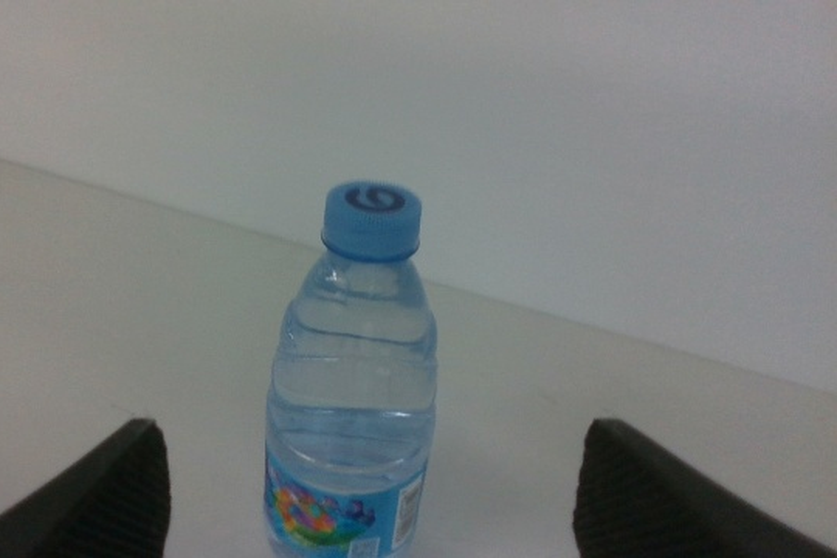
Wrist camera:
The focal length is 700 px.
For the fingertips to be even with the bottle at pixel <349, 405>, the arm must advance 0.117m.
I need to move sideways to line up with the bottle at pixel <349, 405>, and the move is 0.004m left.
